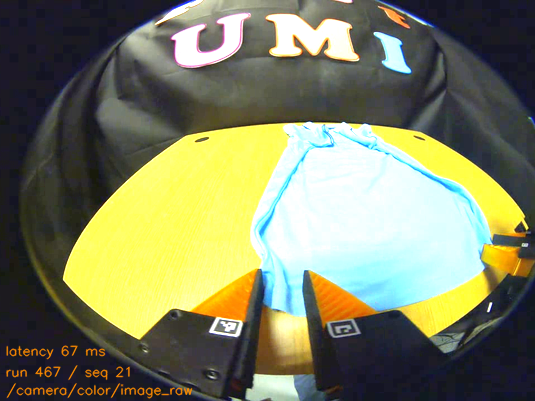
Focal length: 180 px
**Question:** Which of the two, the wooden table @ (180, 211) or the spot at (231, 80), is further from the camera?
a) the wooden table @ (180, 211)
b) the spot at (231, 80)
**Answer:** b

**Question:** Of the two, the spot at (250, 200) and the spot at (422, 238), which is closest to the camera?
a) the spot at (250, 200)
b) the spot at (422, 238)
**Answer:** b

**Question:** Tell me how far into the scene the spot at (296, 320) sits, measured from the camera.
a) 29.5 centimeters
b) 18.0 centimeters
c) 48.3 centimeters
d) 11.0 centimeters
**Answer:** d

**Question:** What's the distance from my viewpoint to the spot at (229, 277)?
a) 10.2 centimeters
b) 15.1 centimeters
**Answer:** b

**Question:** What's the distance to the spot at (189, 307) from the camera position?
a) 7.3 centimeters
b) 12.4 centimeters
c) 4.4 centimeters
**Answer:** b

